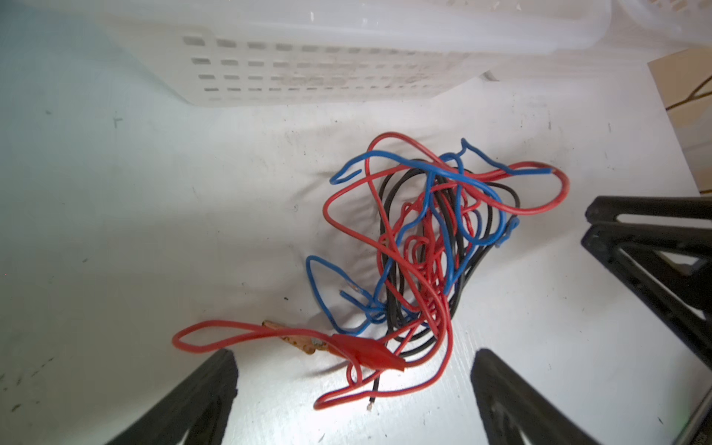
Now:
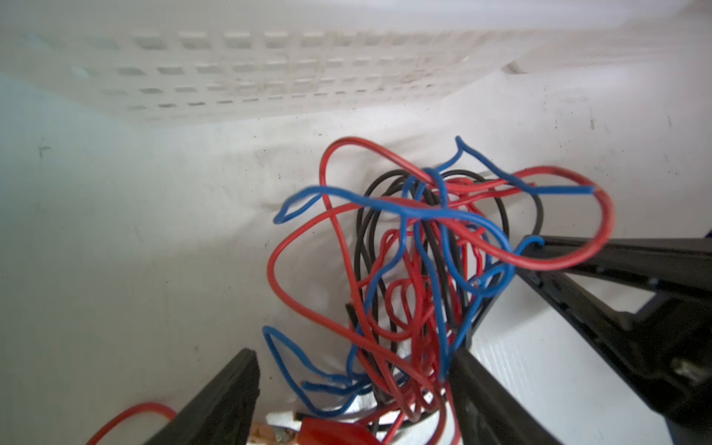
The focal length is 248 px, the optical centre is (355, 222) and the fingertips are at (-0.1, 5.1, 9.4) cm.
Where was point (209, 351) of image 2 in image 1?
[254, 285]
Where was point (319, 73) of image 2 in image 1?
[351, 71]
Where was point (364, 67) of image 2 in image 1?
[382, 69]
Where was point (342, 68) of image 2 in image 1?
[368, 69]
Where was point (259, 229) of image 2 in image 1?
[290, 194]
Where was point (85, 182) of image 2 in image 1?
[151, 148]
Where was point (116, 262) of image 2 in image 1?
[177, 213]
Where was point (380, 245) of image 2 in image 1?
[400, 211]
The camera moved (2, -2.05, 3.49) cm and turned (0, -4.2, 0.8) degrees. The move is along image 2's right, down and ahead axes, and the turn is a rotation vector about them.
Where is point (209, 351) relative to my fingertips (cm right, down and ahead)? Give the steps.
Same point in image 1: (254, 285)
Lens distortion: small
Without the rotation = (254, 285) rotated by (0, 4.2, -0.8) degrees = (275, 285)
Disparity in x = 275 - 209 = 66 px
Pixels from centre = 275 - 355 = -80 px
Depth = (focal length · move right - pixels from centre · move ahead) / disparity = (248 · 2 - (-80) · 3.49) / 66 = (496 - (-279.2)) / 66 = 775.2 / 66 = 11.7 cm
Right of the camera ≈ -6.9 cm
Down from the camera ≈ 5.7 cm
From the fingertips = (right, down, depth) - fingertips = (-6.9, 5.7, 11.7) - (-0.1, 5.1, 9.4) = (-6.8, 0.6, 2.3) cm
Between the fingers? no
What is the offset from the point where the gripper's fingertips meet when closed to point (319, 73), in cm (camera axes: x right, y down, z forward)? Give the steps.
Same point in image 1: (351, 71)
Lens distortion: small
Without the rotation = (351, 71) rotated by (0, 4.2, -0.8) degrees = (367, 71)
Disparity in x = 367 - 319 = 48 px
Pixels from centre = 367 - 355 = 12 px
Depth = (focal length · move right - pixels from centre · move ahead) / disparity = (248 · 2 - 12 · 3.49) / 48 = (496 - 41.88) / 48 = 454.12 / 48 = 9.5 cm
Right of the camera ≈ -1.4 cm
Down from the camera ≈ -5.3 cm
From the fingertips = (right, down, depth) - fingertips = (-1.4, -5.3, 9.5) - (-0.1, 5.1, 9.4) = (-1.3, -10.4, 0.1) cm
Between the fingers? no
